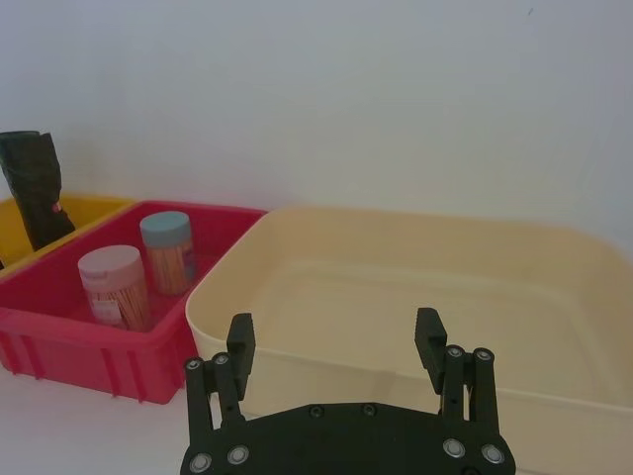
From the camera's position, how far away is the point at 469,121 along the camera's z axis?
1.305 feet

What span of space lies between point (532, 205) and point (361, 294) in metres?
0.209

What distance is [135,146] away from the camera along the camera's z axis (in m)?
0.490

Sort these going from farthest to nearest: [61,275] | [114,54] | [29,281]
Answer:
[114,54], [61,275], [29,281]

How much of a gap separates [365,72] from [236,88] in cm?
14.3

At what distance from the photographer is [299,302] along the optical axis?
42.1cm

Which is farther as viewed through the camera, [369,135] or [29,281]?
[369,135]

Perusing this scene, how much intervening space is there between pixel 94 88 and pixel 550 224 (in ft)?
1.804

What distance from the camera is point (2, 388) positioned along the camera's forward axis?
31.5 centimetres

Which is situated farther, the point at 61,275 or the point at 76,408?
the point at 61,275

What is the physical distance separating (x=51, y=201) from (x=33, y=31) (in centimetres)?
20.4

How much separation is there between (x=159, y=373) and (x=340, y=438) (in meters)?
0.221

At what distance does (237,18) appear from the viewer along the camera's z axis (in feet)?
1.324

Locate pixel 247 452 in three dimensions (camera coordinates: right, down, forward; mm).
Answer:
(-18, 56, 100)

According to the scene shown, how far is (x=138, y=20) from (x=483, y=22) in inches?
14.14

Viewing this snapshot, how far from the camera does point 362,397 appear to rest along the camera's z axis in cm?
22.7

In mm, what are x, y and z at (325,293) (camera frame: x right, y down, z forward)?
(10, 63, 435)

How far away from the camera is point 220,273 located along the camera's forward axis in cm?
34.1

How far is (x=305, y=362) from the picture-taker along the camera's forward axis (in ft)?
0.733

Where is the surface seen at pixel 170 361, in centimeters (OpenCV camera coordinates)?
(-10.8, 9.2, 28.7)

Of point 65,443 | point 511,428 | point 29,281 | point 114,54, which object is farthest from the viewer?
point 114,54

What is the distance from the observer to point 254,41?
1.342ft
